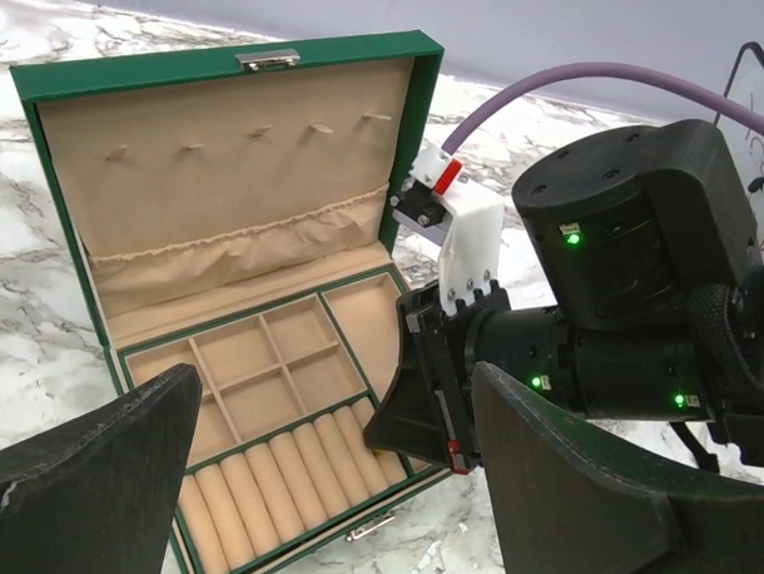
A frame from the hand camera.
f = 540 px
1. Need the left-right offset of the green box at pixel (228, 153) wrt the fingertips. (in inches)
2.7 to the left
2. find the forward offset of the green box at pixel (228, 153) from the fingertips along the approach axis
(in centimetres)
19.1
